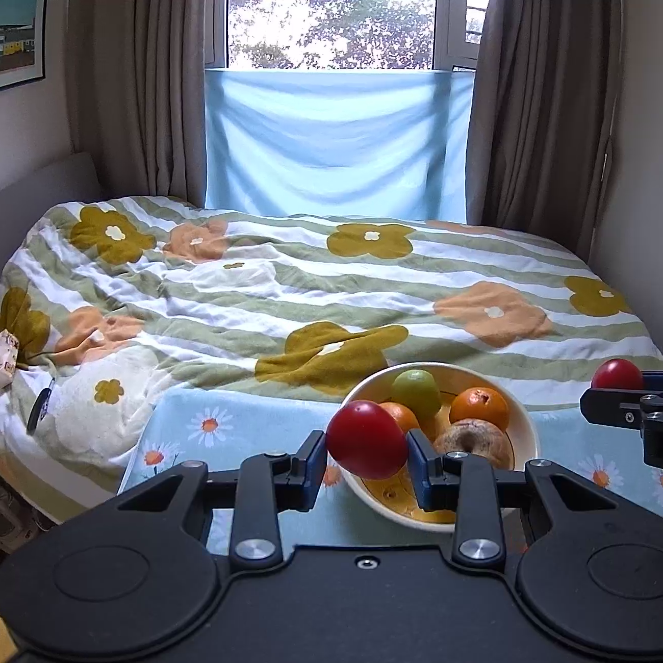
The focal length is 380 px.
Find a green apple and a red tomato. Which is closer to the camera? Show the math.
Green apple: at (414, 387), depth ≈ 37.8 cm
Red tomato: at (366, 440), depth ≈ 14.2 cm
Depths: 14.2 < 37.8
Closer: red tomato
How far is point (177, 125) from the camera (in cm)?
119.1
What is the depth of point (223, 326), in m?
0.84
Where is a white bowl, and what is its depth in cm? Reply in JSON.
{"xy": [451, 378], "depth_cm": 42.4}
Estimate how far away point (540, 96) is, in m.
1.06
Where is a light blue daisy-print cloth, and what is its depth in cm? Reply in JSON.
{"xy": [215, 427], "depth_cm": 39.0}
